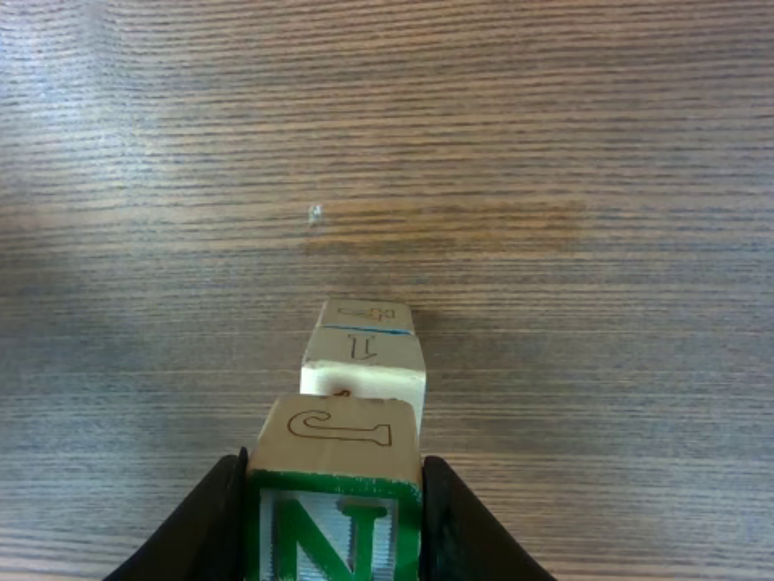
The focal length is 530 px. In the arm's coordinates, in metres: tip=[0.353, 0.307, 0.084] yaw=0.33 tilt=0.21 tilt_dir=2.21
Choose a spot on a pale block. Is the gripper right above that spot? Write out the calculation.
Pale block: at (362, 363)
Where the gripper would land: (332, 481)
Gap right in the picture ~ 0.005 m
Gap up in the picture ~ 0.009 m
Picture right, in the arm's axes = (cos(yaw), sin(yaw)) = (cos(0.33), sin(0.33)) = (0.946, 0.324)
Picture up, in the arm's axes = (-sin(yaw), cos(yaw)) = (-0.324, 0.946)
Move = gap right * picture right + gap up * picture up = 0.005 * (0.946, 0.324) + 0.009 * (-0.324, 0.946) = (0.002, 0.010) m
Target = tip + move = (0.353, 0.307) + (0.002, 0.010) = (0.355, 0.317) m
Length of the move = sqrt(0.002**2 + 0.010**2) = 0.010 m
Lined up (within 0.02 m)? 0.010 < 0.02, so yes
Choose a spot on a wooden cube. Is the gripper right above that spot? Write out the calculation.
Wooden cube: at (332, 478)
Where the gripper would land: (332, 481)
Gap right in the picture ~ 0.001 m
Gap up in the picture ~ 0.006 m
Picture right, in the arm's axes = (cos(yaw), sin(yaw)) = (cos(0.33), sin(0.33)) = (0.946, 0.324)
Picture up, in the arm's axes = (-sin(yaw), cos(yaw)) = (-0.324, 0.946)
Move = gap right * picture right + gap up * picture up = 0.001 * (0.946, 0.324) + 0.006 * (-0.324, 0.946) = (-0.001, 0.006) m
Target = tip + move = (0.353, 0.307) + (-0.001, 0.006) = (0.352, 0.313) m
Length of the move = sqrt((-0.001)**2 + 0.006**2) = 0.006 m
Lined up (within 0.02 m)? 0.006 < 0.02, so yes
